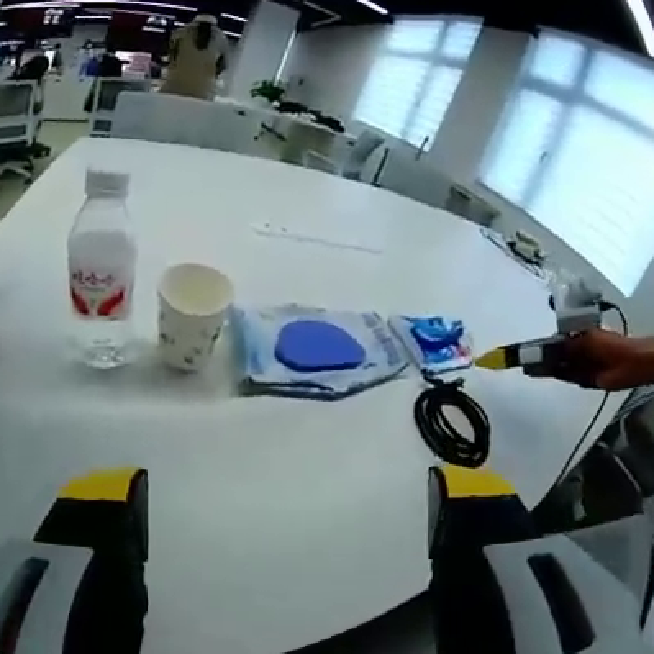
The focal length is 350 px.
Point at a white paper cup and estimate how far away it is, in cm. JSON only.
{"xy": [194, 315], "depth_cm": 25.6}
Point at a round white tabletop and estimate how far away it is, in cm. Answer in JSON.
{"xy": [295, 487], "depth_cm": 25.1}
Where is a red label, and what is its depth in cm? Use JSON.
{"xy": [102, 271], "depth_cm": 21.6}
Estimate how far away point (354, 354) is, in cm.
38.8
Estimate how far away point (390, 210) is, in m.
1.054
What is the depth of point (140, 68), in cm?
233.0
